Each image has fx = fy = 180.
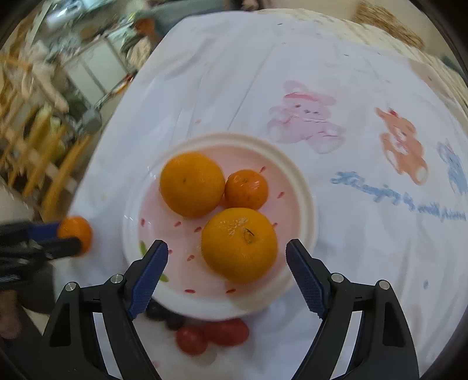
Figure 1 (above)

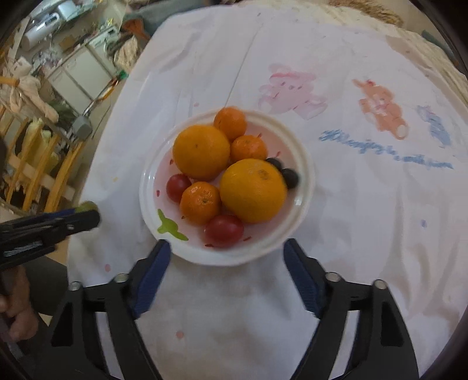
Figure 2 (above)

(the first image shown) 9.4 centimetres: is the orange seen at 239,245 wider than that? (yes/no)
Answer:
No.
